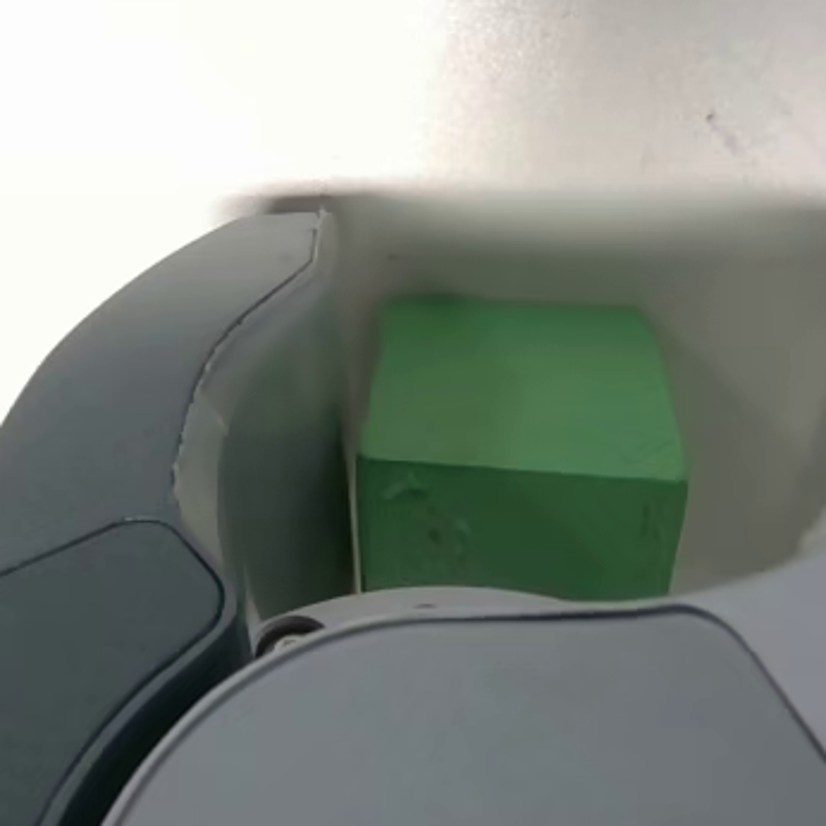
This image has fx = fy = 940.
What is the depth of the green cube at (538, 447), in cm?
11.4
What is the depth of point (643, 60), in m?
0.123
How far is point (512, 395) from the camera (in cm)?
12.2
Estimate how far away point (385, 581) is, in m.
0.121
